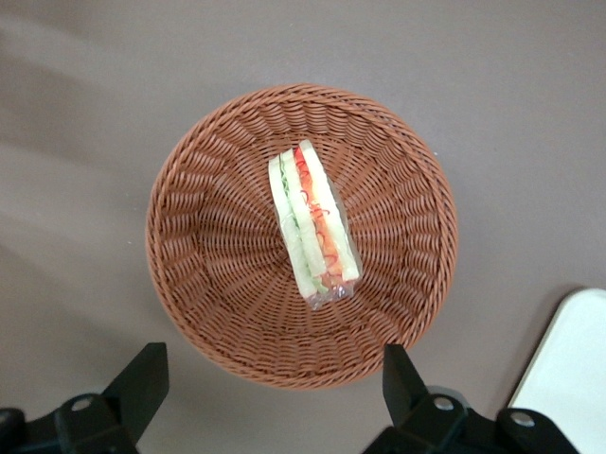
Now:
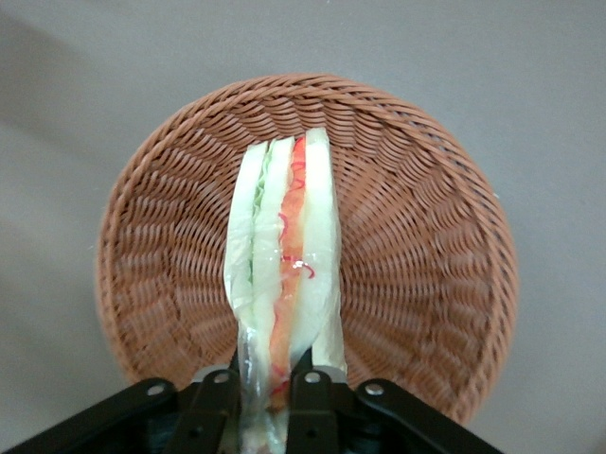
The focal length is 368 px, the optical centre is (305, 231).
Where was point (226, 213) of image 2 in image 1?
[239, 196]
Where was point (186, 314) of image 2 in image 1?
[216, 281]
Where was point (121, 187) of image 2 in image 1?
[159, 188]
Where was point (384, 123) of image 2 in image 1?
[348, 113]
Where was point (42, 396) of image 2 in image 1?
[106, 370]
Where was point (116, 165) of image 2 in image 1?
[141, 172]
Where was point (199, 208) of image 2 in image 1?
[216, 196]
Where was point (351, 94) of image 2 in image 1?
[322, 95]
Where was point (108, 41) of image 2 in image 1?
[119, 74]
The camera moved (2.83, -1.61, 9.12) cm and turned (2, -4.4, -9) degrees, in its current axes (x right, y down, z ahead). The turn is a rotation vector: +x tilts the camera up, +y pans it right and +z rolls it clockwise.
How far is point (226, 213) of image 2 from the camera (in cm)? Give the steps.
Same point in image 1: (239, 196)
Lens distortion: small
Without the rotation = (239, 196) rotated by (-2, 4.4, 9) degrees = (273, 202)
Shift in x = 273 - 226 = 47 px
Pixels from centre = 273 - 305 = -32 px
Depth = (focal length * move right - pixels from centre * move ahead) / shift = (368 * 2.83 - (-32) * 9.12) / 47 = (1041.44 - (-291.84)) / 47 = 1333.28 / 47 = 28.4 cm
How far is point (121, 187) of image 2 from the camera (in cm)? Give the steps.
Same point in image 1: (159, 188)
Lens distortion: small
Without the rotation = (159, 188) rotated by (-2, 4.4, 9) degrees = (198, 182)
Shift in x = 198 - 121 = 77 px
Pixels from centre = 198 - 305 = -107 px
Depth = (focal length * move right - pixels from centre * move ahead) / shift = (368 * 2.83 - (-107) * 9.12) / 77 = (1041.44 - (-975.84)) / 77 = 2017.28 / 77 = 26.2 cm
